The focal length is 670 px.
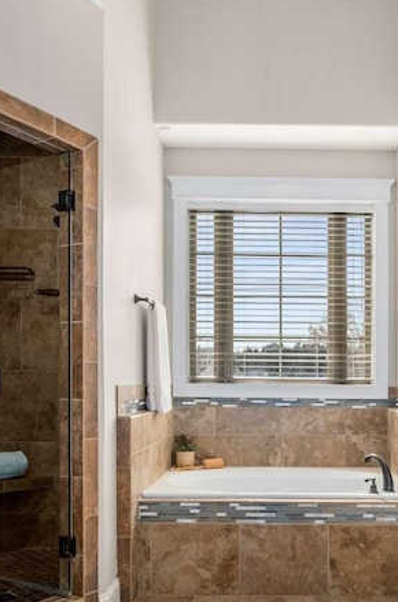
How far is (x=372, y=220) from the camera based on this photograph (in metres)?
4.56

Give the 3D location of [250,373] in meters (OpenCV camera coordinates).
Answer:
(0.36, 0.51, 4.56)

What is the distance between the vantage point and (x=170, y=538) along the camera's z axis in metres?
3.31

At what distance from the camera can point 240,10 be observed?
14.1ft

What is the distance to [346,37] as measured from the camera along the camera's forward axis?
421cm

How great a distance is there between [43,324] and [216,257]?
130cm

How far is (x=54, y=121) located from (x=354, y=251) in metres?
2.33

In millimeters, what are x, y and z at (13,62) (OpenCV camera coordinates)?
(-692, -889, 2825)

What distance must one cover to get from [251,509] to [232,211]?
217 centimetres

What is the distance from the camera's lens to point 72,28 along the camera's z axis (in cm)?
312

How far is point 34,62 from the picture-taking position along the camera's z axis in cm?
292

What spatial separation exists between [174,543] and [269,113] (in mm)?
2566

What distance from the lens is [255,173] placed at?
15.2 feet

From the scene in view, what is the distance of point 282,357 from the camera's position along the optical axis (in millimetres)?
4563

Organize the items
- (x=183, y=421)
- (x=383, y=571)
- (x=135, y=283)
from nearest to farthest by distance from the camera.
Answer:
1. (x=383, y=571)
2. (x=135, y=283)
3. (x=183, y=421)

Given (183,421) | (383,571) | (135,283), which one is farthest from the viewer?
(183,421)

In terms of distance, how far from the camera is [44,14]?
9.79 ft

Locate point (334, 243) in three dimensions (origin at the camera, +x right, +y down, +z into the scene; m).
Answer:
(0.93, -0.38, 4.61)

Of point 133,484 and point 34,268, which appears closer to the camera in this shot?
point 133,484

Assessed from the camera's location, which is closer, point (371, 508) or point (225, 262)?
point (371, 508)

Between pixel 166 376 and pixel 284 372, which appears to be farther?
pixel 284 372

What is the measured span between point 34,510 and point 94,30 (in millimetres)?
2499

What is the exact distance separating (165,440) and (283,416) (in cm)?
82
